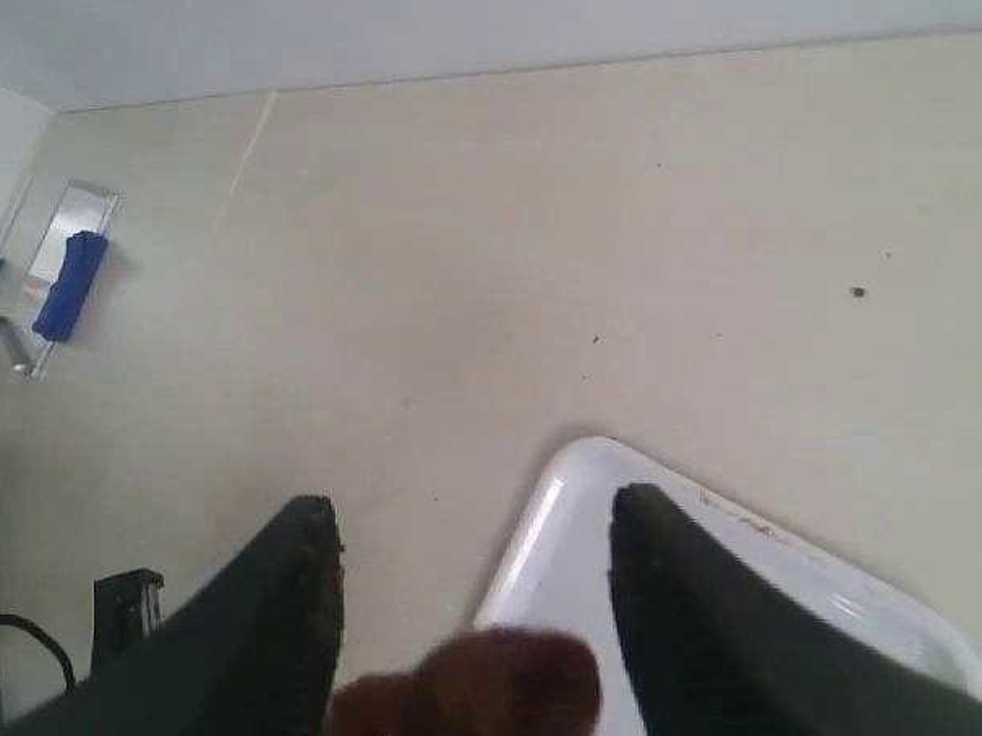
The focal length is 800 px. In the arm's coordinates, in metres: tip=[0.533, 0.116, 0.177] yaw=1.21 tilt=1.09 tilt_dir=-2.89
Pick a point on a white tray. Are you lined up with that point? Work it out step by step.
White tray: pixel (551, 577)
Spot straight below the gripper: (937, 644)
Error right in the picture ≈ -0.152 m
Error up in the picture ≈ 0.035 m
Picture right, in the arm's axes = (cos(yaw), sin(yaw)) = (cos(1.21), sin(1.21)) = (0.353, 0.936)
Picture up, in the arm's axes = (-sin(yaw), cos(yaw)) = (-0.936, 0.353)
Move = error right × picture right + error up × picture up = -0.152 × (0.353, 0.936) + 0.035 × (-0.936, 0.353) = (-0.086, -0.130) m
New position = tip + move = (0.533, 0.116) + (-0.086, -0.130) = (0.447, -0.014) m
Length of the move = √((-0.086)² + (-0.130)²) = 0.156 m
Lined up (within 0.02 m)? 0.156 ≥ 0.02, so no
